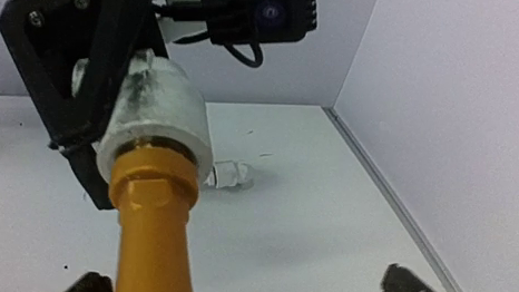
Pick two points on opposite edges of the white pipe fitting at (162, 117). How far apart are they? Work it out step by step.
Real size ≈ 3.1 cm
Edge pixels: (111, 116), (206, 118)
Size in the image = √((206 − 111)² + (118 − 116)²) = 95 px
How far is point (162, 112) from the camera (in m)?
0.115
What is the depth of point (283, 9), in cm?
18.0
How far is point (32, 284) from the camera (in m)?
0.355
